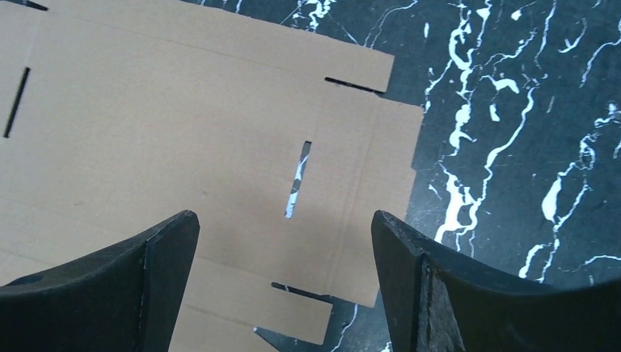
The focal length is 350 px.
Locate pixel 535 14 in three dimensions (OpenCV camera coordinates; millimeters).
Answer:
(147, -105, 232)

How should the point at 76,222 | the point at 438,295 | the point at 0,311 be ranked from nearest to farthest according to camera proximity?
the point at 0,311 < the point at 438,295 < the point at 76,222

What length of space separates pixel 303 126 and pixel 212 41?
8.4 centimetres

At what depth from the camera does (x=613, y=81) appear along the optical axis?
0.23 meters

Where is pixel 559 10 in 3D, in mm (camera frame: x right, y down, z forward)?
(162, -108, 232)

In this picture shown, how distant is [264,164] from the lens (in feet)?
0.73

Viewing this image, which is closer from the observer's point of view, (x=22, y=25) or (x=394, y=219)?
(x=394, y=219)

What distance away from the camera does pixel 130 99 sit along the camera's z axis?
8.93 inches

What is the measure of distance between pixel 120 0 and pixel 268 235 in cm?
18.9

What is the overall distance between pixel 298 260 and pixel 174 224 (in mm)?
107

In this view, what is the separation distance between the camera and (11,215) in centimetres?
22.0

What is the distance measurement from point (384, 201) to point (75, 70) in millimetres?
222

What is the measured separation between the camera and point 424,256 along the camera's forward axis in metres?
0.09

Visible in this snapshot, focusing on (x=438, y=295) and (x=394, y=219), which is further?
(x=394, y=219)

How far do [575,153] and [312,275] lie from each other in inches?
7.13

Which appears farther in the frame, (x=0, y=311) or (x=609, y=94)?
(x=609, y=94)

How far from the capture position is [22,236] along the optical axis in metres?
0.22

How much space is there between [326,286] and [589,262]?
160 millimetres

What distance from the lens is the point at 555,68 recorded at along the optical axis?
0.23 meters

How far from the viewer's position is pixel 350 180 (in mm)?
220

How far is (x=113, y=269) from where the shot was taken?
3.25 inches

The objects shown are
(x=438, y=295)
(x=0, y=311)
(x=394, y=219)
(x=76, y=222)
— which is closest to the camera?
(x=0, y=311)

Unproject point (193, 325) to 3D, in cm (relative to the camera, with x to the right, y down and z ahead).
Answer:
(-7.2, 9.2, 21.2)
